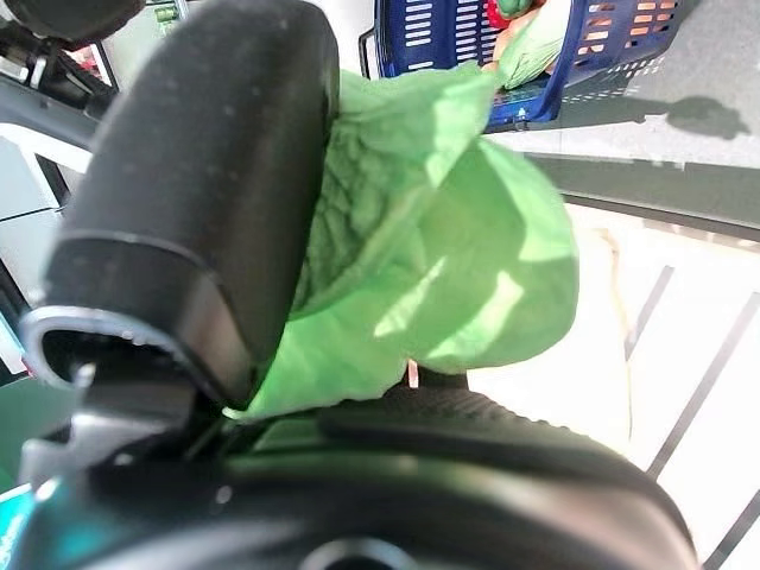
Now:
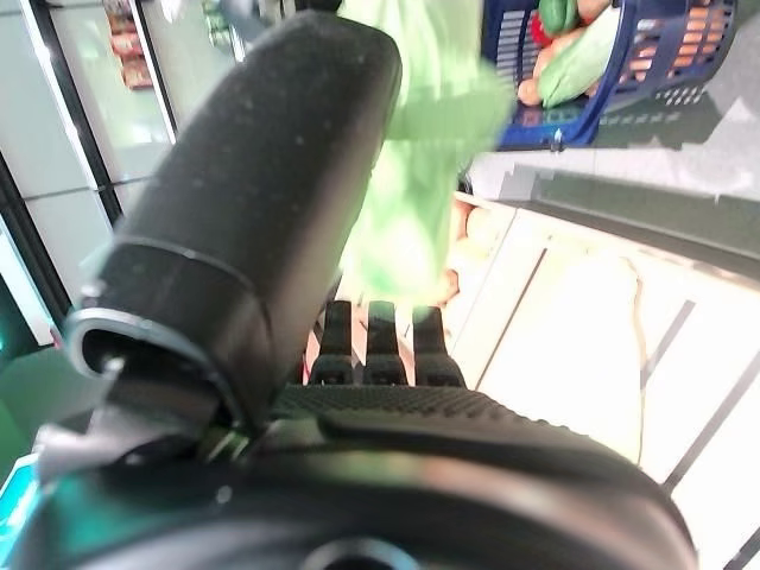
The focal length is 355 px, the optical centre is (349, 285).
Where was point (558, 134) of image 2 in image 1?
[522, 112]
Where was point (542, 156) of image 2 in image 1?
[508, 137]
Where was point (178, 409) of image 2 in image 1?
on the gripper
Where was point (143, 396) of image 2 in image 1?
on the gripper
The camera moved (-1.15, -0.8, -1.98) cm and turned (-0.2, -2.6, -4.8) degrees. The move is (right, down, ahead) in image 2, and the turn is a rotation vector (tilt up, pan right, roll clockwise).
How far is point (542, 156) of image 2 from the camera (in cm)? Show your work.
Same point in image 1: (508, 137)
Lens distortion: small
Corrected for the turn = (508, 137) rotated by (0.2, 2.6, 4.8) degrees = (540, 147)
Parallax in y = 147 - 156 = -9 px, too small to triangulate
Depth by eye ≈ 88.9 cm
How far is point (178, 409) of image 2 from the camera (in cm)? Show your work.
Same point in image 1: it moves with the camera, so can't triangulate
Depth by eye ≈ 4.6 cm
